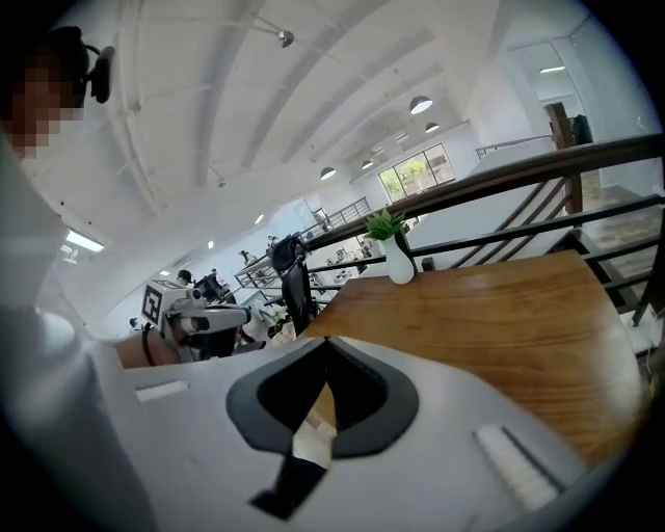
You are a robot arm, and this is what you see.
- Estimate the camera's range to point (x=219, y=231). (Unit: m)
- 4.03 m
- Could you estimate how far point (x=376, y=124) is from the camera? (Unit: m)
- 4.49 m
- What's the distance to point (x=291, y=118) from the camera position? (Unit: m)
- 3.20 m
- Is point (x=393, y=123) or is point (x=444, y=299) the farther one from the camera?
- Point (x=393, y=123)
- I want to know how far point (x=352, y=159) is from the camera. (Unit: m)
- 6.53 m
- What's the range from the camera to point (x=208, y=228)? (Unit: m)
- 3.80 m
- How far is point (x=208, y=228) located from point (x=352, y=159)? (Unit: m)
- 6.57 m
